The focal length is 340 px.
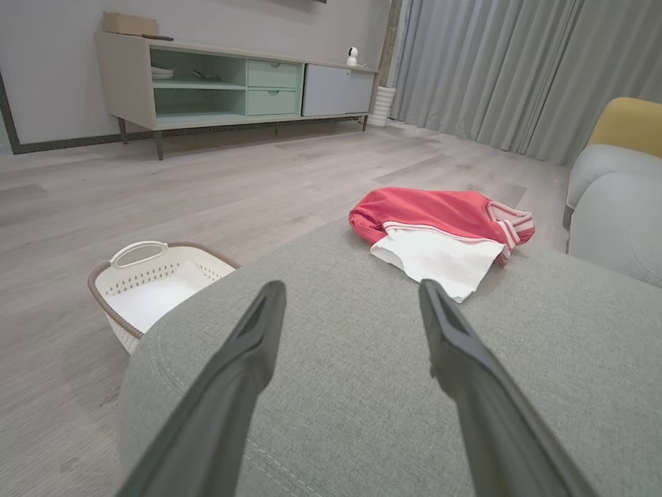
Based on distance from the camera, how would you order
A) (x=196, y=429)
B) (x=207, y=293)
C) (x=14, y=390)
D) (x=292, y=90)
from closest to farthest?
(x=196, y=429) < (x=207, y=293) < (x=14, y=390) < (x=292, y=90)

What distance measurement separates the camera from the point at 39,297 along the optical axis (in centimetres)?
79.7

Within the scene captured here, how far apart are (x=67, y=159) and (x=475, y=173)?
233.9cm

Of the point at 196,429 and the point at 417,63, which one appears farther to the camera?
the point at 417,63

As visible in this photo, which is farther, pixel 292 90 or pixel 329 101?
pixel 329 101

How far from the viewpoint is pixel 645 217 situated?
2.506 ft

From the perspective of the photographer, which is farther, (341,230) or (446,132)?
(446,132)

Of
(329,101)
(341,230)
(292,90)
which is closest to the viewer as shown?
(341,230)

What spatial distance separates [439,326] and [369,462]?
16.2cm

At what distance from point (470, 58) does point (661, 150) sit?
199.4 centimetres

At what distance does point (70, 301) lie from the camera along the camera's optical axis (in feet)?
2.617

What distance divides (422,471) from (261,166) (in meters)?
1.794

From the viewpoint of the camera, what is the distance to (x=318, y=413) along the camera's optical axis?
224mm

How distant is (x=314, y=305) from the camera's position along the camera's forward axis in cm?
30.8

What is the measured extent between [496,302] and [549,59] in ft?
12.266

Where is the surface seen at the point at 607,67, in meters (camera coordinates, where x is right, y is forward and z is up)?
(2.419, 2.782, 1.598)

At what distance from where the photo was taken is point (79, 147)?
1.700m

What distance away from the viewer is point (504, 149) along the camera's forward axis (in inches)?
135.89

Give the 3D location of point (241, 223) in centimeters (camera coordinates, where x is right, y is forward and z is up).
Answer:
(-32.0, 123.8, 8.7)

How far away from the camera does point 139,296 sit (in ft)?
2.364

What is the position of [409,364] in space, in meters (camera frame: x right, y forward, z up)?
(0.061, 0.255, -0.091)

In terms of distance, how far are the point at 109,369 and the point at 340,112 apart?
246.9 centimetres

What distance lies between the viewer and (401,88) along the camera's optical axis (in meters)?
3.897
